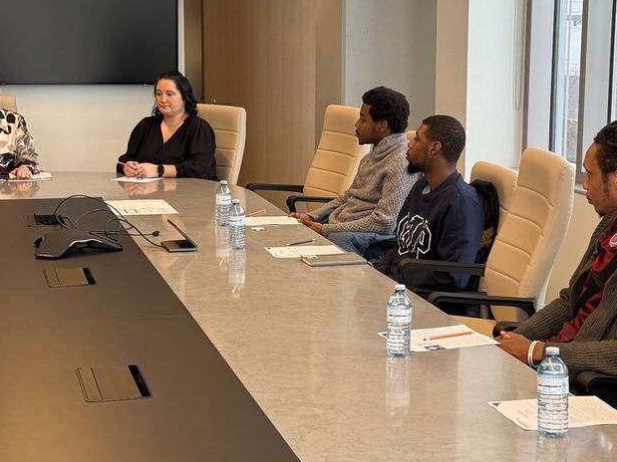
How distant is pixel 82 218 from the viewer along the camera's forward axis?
206 inches

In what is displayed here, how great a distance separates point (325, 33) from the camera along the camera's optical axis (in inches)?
352

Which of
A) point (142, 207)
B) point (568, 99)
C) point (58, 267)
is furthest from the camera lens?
point (568, 99)

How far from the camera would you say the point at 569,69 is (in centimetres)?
740

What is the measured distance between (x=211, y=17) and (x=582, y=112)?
4561 mm

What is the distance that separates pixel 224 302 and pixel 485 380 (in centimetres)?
102

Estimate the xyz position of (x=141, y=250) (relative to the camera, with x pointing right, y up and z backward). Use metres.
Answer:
(-0.56, -0.07, -4.49)

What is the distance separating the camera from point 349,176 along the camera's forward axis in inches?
266

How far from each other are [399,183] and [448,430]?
10.9 feet

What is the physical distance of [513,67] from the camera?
766 centimetres

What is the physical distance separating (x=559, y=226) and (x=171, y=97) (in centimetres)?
322

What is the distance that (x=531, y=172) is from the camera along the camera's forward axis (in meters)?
4.60

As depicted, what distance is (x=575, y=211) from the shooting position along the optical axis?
682 cm

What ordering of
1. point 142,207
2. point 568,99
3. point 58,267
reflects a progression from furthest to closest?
point 568,99 > point 142,207 > point 58,267

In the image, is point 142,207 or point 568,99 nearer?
point 142,207

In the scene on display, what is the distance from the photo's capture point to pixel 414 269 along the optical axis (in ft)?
15.4

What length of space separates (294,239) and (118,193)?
1582 mm

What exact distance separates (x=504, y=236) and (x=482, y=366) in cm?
186

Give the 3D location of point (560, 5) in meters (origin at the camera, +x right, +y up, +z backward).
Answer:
(1.40, 1.25, -7.42)

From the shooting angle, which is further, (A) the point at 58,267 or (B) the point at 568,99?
(B) the point at 568,99

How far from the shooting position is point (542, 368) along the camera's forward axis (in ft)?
7.97

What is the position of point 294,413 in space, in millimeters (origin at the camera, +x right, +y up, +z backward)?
(-27, -357, -2587)
